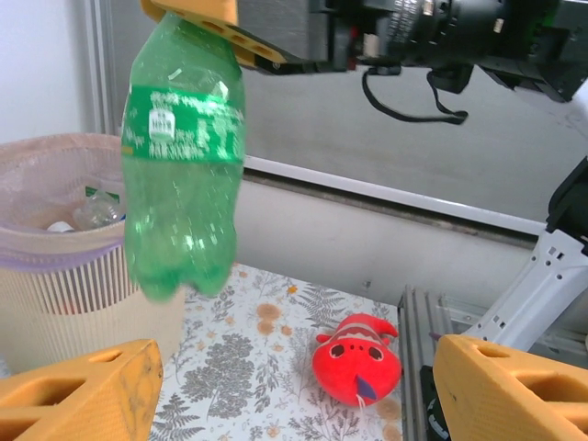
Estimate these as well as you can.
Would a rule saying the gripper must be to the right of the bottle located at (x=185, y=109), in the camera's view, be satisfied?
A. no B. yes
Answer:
B
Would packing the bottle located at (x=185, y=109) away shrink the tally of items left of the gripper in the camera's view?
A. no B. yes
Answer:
B
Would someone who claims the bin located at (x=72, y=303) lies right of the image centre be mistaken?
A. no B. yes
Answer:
B
